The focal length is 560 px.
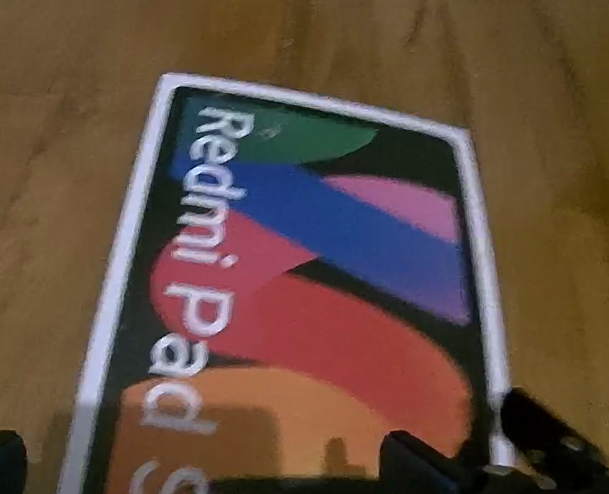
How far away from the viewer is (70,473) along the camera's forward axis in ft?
0.536

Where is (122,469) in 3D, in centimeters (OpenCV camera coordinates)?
(-5.8, 7.3, 16.8)

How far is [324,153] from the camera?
0.265 meters

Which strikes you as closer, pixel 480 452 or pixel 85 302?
pixel 480 452

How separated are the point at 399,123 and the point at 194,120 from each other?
0.105 meters

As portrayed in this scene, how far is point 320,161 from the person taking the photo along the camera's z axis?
26.1cm

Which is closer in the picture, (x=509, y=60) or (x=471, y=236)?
(x=471, y=236)

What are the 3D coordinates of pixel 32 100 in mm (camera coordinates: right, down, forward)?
(-159, -93, 305)

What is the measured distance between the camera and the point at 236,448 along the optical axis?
0.596ft

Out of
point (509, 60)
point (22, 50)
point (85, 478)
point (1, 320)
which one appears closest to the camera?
point (85, 478)

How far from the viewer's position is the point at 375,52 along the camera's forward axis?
399mm

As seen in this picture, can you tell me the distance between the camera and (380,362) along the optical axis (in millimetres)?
212

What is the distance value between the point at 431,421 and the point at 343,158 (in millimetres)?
126

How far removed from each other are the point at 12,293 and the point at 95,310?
0.042 meters

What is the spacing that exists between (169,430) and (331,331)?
0.072m

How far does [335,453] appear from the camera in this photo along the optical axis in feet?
0.619

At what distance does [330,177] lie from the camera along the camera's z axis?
25.7 centimetres
